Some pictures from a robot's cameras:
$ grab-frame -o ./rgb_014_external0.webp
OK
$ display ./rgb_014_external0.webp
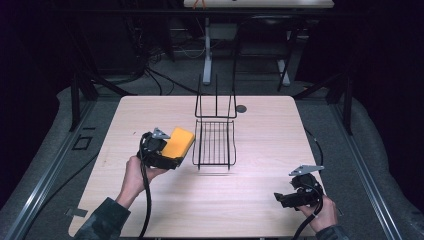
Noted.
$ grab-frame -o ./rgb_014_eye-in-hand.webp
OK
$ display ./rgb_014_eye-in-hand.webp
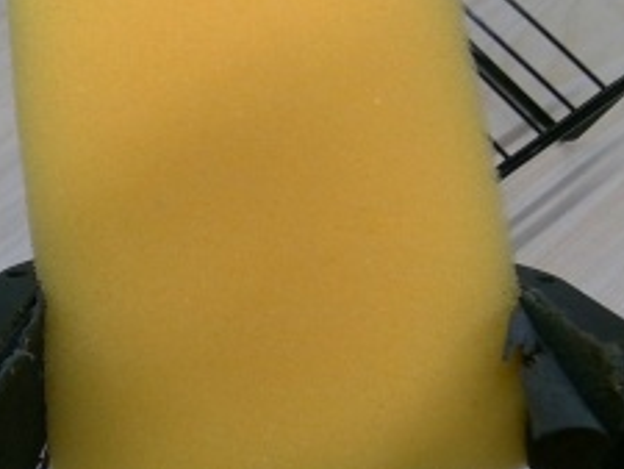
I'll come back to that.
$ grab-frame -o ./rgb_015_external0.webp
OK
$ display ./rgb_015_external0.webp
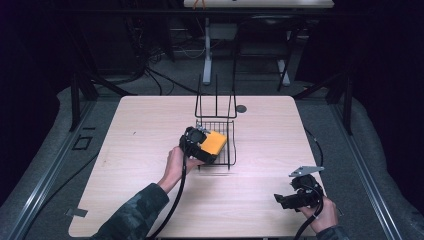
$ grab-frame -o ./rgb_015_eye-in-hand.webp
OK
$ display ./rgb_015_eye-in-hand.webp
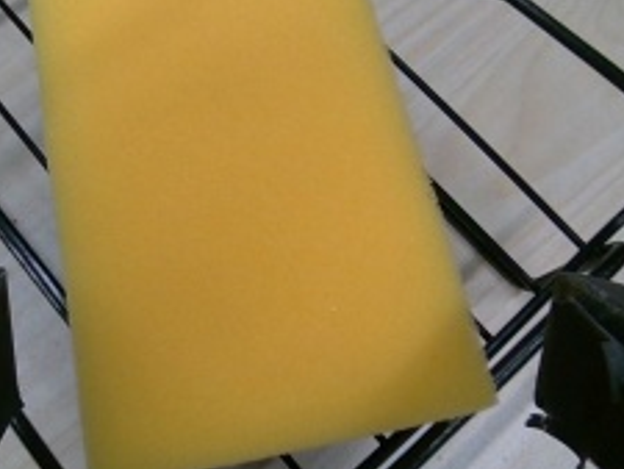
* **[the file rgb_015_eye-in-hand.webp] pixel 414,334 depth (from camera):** 103 millimetres.
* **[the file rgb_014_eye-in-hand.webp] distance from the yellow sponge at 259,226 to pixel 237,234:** 3 millimetres.
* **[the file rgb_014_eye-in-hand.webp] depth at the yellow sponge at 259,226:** 87 millimetres.
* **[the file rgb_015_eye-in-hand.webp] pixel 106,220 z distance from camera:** 103 millimetres.
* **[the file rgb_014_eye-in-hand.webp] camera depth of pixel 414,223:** 90 millimetres.
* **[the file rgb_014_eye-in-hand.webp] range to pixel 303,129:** 89 millimetres.
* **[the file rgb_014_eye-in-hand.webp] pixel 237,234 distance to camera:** 86 millimetres.
